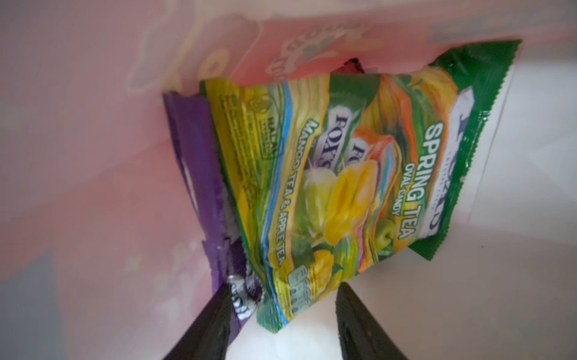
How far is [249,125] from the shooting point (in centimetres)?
6.3

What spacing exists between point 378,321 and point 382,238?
2.75 inches

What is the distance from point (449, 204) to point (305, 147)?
106 mm

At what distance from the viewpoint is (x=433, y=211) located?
11.8 cm

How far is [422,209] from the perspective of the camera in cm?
11.5

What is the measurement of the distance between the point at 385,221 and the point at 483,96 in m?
0.072

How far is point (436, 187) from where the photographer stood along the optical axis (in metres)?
0.110

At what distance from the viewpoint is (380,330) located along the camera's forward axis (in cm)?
6.7

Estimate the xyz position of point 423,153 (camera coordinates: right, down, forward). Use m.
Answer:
(0.067, -0.012, 0.097)

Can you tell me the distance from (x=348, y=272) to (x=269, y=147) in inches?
3.55

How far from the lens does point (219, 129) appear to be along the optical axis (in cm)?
6.1

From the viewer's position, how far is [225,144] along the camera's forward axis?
63 mm

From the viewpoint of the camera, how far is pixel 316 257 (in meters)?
0.100

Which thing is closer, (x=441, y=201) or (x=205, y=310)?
(x=205, y=310)

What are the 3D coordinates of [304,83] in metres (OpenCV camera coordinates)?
(0.007, -0.030, 0.068)

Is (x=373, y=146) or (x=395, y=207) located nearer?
(x=373, y=146)
